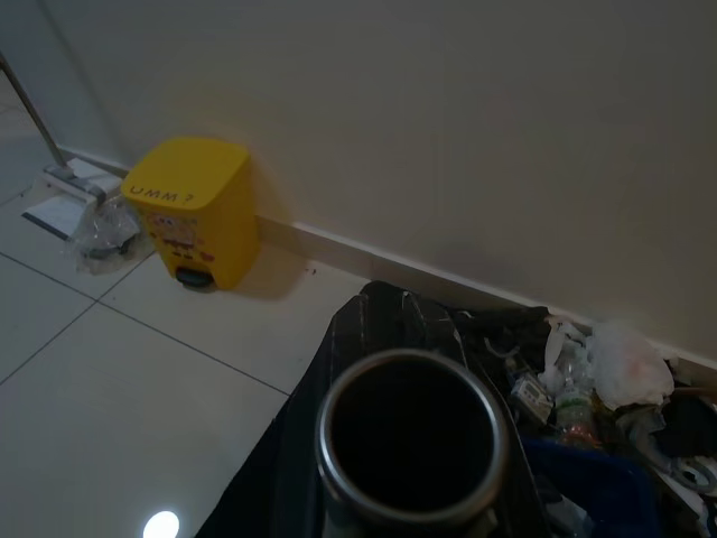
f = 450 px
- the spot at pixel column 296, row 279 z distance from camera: 101.0 cm
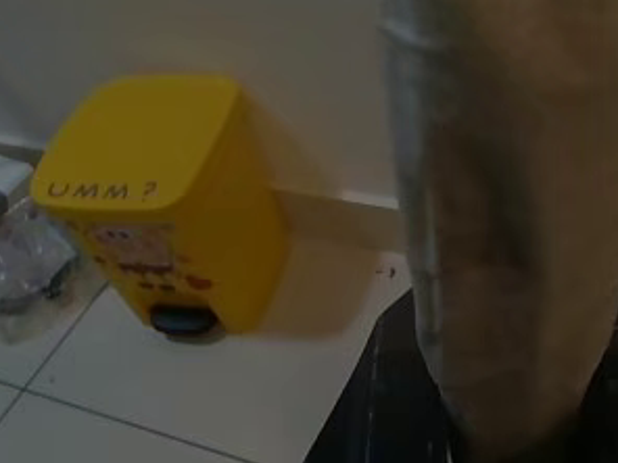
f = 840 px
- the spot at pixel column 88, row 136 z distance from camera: 101.5 cm
